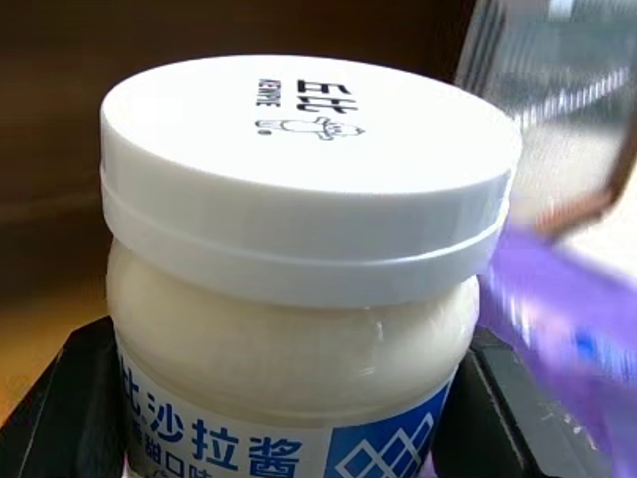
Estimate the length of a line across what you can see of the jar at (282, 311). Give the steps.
Actual span ≈ 4.5 cm
Edge pixels: (108, 275), (466, 350)
Apparent span = √((466 − 108)² + (350 − 275)²) = 366 px
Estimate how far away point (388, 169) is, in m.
0.062
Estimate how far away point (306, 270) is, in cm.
6.0
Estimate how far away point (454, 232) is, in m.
0.063
